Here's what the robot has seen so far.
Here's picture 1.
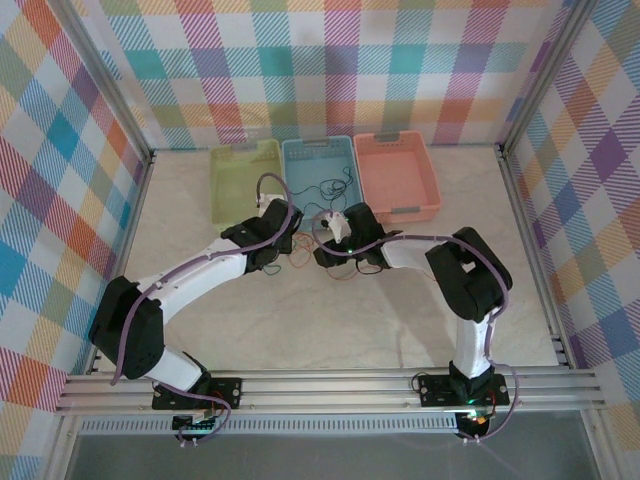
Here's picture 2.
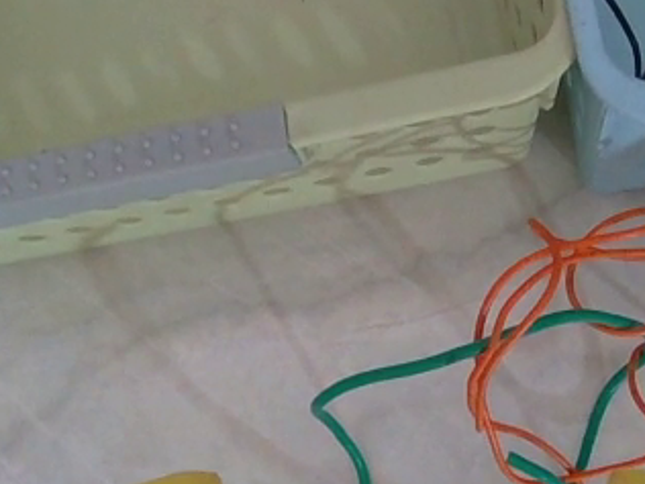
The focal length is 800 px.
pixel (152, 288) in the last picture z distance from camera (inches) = 10.0
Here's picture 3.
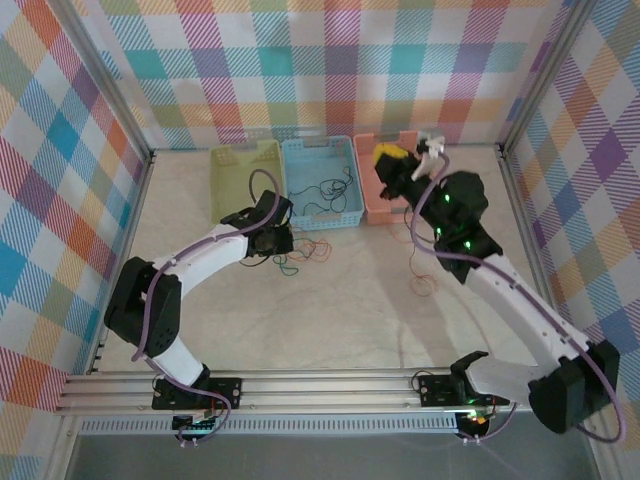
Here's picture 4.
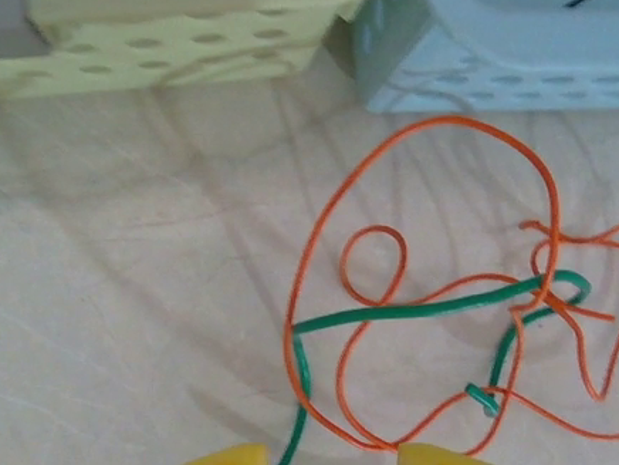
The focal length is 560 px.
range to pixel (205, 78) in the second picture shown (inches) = 10.4
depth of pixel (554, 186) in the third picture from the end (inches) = 9.2
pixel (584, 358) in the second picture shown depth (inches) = 8.6
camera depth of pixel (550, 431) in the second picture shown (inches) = 8.5
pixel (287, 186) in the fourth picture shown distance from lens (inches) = 6.8
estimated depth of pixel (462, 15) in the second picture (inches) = 9.8
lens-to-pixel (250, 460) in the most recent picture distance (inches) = 3.2
